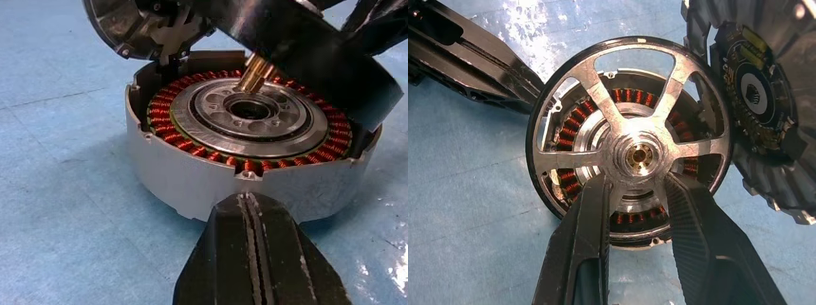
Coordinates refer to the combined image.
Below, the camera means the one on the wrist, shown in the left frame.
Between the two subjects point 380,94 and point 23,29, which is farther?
point 23,29

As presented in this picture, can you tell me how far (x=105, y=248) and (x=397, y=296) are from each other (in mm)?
94

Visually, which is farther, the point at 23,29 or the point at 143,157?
the point at 23,29

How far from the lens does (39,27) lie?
26.5cm

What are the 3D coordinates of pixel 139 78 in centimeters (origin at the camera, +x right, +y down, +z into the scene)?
(-2.4, -2.8, 14.3)

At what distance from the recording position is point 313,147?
12.2 centimetres

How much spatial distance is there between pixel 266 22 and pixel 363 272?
8.6 centimetres

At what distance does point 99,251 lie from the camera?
4.86 inches

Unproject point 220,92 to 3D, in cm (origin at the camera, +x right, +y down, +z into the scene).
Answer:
(0.6, -2.3, 14.1)

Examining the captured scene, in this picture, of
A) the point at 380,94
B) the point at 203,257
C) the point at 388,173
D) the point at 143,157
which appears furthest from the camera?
the point at 388,173

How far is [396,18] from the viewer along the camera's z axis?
3.78 inches

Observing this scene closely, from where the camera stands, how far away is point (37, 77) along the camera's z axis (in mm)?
213

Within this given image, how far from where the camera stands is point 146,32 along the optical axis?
136mm

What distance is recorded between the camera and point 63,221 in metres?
0.132

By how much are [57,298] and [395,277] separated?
106mm

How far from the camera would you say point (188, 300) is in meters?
0.065
